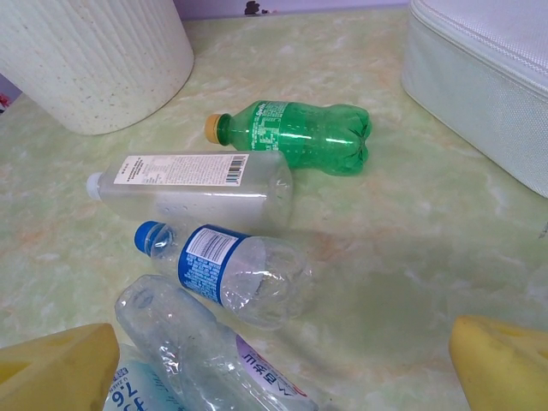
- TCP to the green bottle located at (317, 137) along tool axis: 8.2 inches.
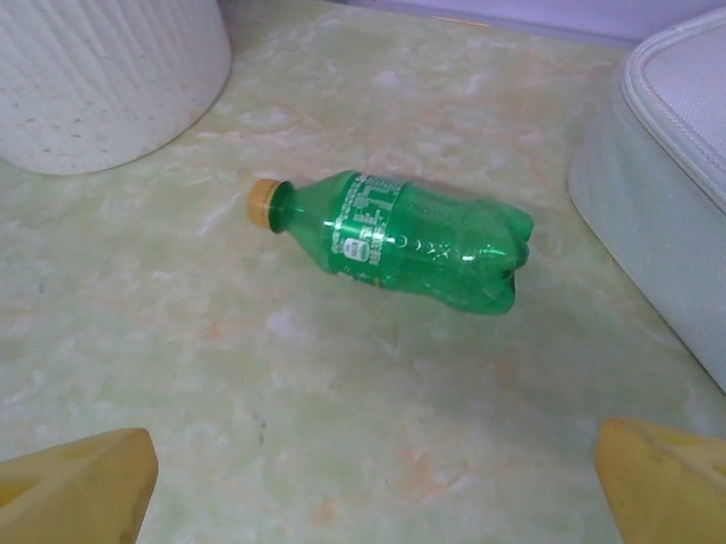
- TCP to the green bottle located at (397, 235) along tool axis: 5.4 inches.
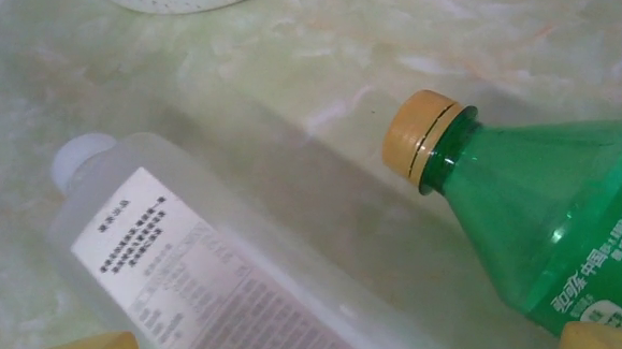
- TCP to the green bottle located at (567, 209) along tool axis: 0.6 inches.
